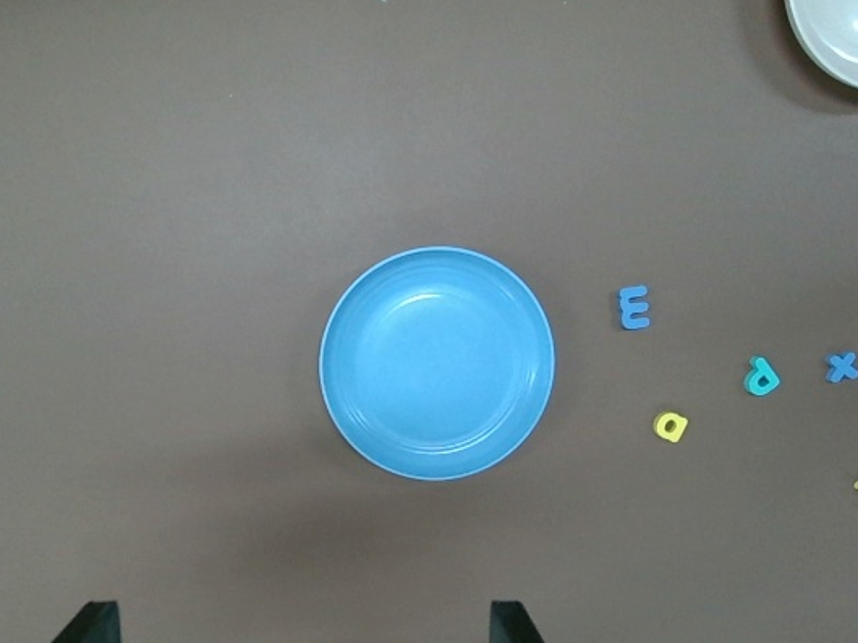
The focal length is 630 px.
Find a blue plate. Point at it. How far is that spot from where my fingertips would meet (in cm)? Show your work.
Where the fingertips would meet: at (307, 615), depth ≈ 16.4 cm
Blue plate: at (436, 350), depth ≈ 54.2 cm
Forward = object depth - fingertip depth = 54.2 - 16.4 = 37.8 cm
Right of the fingertips ≈ 8.8 cm
Down from the fingertips ≈ -8.6 cm
Distance = √(forward² + right² + down²) = √(37.8² + 8.8² + (-8.6)²) = 39.8 cm
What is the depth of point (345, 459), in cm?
56.1
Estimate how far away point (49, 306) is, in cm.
53.9
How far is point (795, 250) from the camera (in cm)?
54.2
